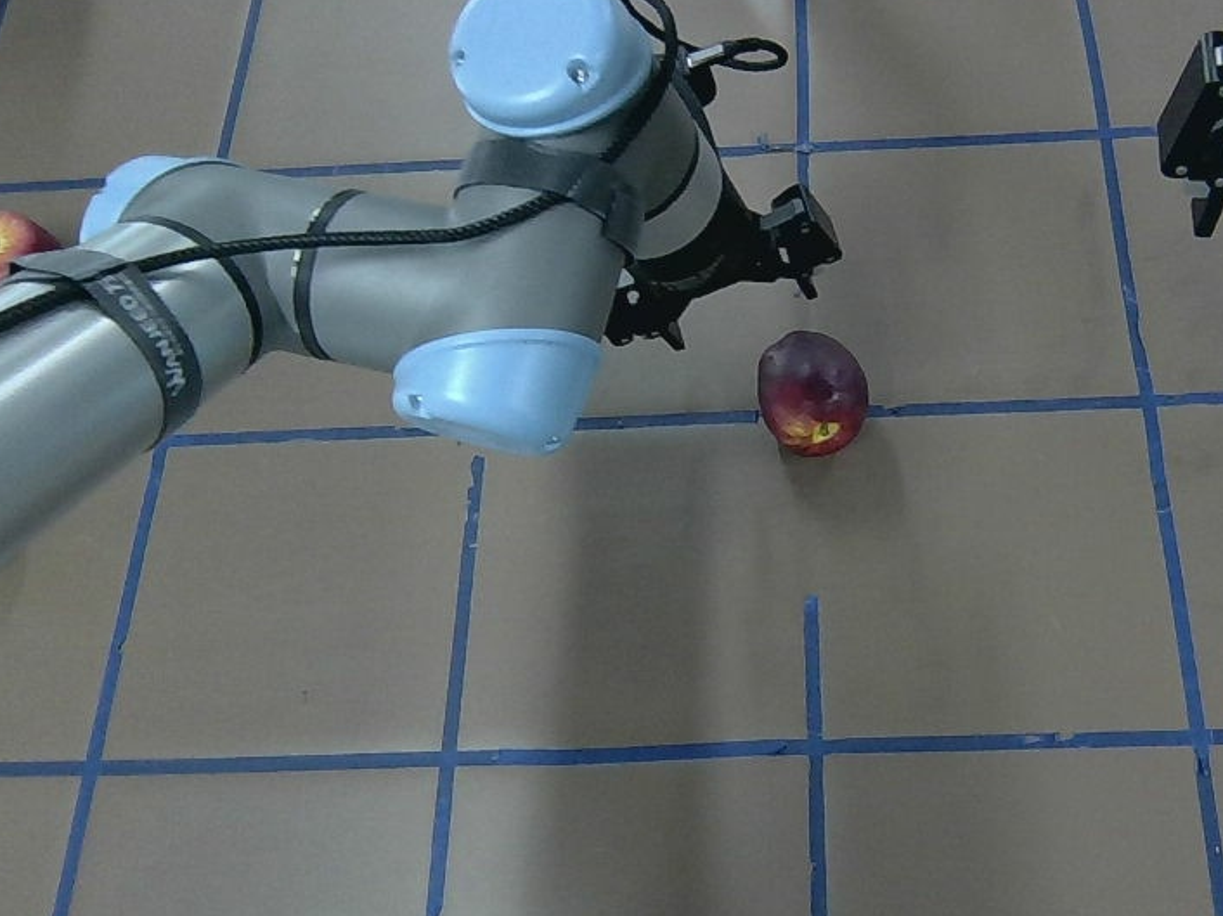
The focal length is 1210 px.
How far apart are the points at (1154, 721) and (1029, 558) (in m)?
0.132
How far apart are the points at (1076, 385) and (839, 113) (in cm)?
30.4
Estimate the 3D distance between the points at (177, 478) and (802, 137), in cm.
54.6
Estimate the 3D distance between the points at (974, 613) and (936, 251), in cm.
28.9
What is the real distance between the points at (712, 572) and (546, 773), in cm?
17.1
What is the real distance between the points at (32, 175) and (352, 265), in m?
0.715
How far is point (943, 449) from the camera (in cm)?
86.8
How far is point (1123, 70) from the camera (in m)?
0.988
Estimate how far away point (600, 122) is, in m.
0.495
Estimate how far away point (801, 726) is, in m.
0.791
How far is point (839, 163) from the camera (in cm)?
97.7
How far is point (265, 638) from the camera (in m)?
0.835
